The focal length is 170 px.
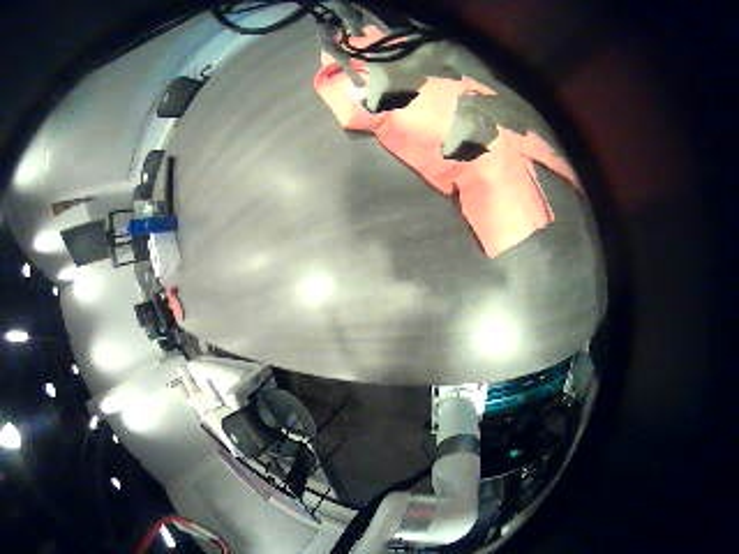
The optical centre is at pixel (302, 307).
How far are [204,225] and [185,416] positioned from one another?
4838 millimetres

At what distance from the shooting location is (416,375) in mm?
257

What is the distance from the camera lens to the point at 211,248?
19.26 inches

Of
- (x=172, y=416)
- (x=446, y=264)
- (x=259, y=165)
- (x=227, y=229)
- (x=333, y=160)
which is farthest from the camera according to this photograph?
(x=172, y=416)

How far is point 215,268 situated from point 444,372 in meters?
0.63

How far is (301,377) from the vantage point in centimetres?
171.4

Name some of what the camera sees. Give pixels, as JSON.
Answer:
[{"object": "cluttered bench", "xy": [151, 231]}]

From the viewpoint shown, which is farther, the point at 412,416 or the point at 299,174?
the point at 412,416

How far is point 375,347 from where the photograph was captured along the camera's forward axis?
0.29 metres

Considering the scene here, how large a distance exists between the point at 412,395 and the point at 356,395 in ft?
1.56

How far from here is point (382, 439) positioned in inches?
54.33

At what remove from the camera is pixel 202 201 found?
0.45 m

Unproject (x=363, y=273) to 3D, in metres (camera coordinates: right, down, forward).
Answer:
(0.100, -0.054, 0.262)

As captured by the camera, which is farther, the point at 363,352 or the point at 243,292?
the point at 243,292

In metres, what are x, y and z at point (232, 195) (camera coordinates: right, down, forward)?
(-0.172, -0.282, 0.367)

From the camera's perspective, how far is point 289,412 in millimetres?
1178

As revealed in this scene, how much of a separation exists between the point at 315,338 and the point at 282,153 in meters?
0.38

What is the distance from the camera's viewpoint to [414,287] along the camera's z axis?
224 mm
